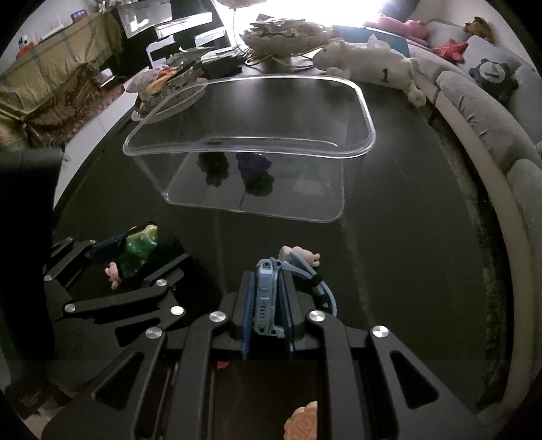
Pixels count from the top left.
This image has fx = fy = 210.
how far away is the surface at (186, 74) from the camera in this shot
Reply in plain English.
The camera is 364 mm from the surface at (186, 74).
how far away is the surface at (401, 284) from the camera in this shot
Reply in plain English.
The camera is 157 mm from the surface at (401, 284).
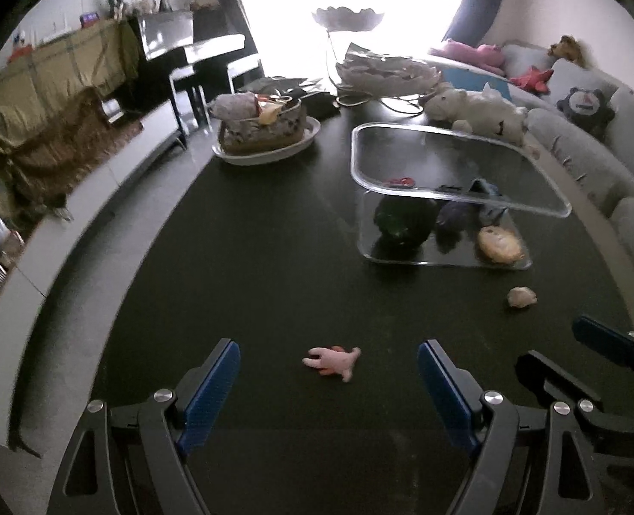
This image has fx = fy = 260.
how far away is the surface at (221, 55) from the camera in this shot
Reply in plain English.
The camera is 1535 mm from the surface at (221, 55).
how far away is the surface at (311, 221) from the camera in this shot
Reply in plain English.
The camera is 318 mm from the surface at (311, 221).
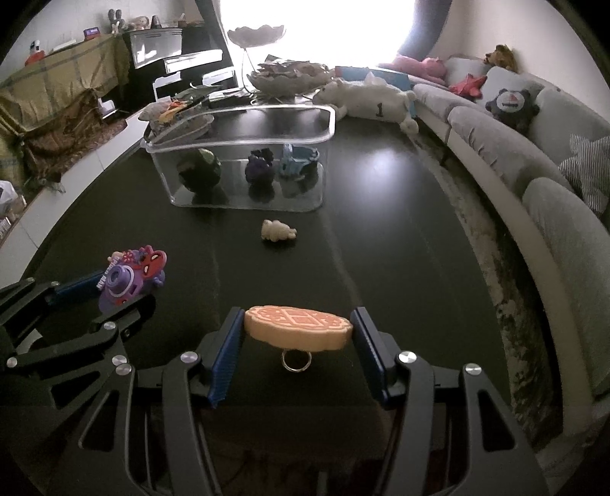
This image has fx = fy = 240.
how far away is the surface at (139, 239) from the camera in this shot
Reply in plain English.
The camera is 259 mm from the surface at (139, 239).
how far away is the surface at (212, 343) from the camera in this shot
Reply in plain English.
The camera is 83 mm from the surface at (212, 343).
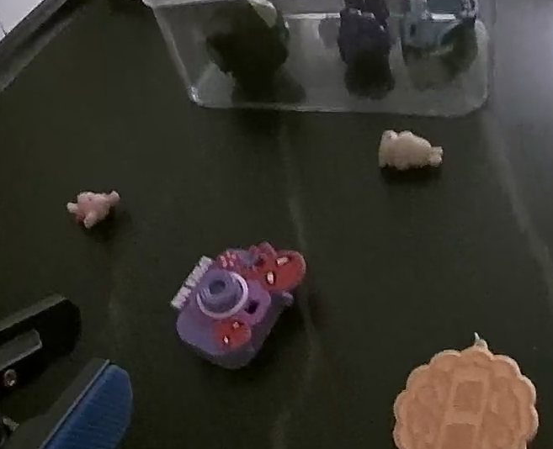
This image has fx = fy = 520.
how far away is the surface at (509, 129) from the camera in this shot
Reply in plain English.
The camera is 290 mm from the surface at (509, 129).
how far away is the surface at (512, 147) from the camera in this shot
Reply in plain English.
The camera is 281 mm from the surface at (512, 147).
